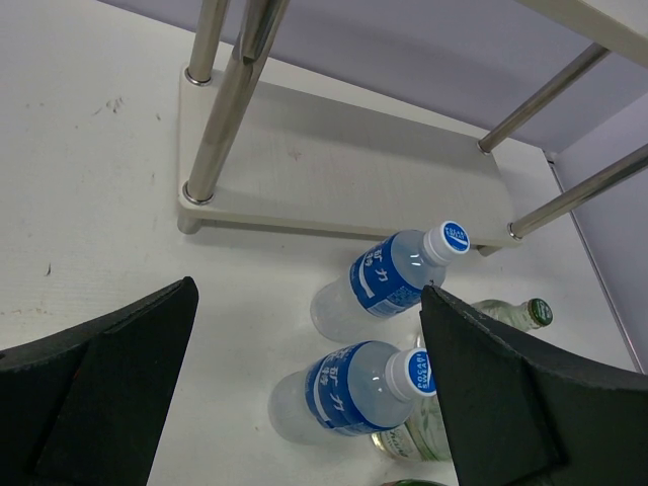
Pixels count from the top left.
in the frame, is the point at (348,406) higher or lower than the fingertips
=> lower
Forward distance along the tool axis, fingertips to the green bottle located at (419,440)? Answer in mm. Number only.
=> 10
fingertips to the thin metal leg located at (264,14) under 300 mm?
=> yes
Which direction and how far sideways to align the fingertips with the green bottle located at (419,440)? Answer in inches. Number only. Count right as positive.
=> 3.7
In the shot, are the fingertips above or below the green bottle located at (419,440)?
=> above
